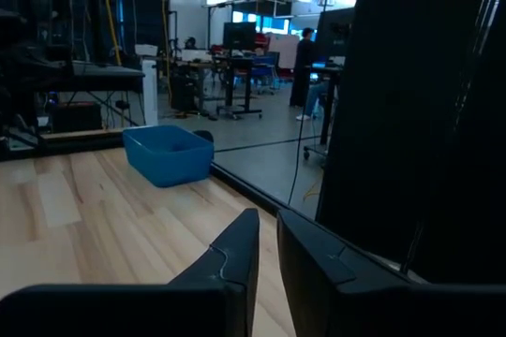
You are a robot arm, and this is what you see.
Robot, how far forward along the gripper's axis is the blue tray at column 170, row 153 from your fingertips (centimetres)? About 39.6 centimetres.
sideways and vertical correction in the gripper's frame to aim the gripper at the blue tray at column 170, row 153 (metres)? Left: 0.126 metres, then down: 0.099 metres.
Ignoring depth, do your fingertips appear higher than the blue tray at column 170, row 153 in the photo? No.
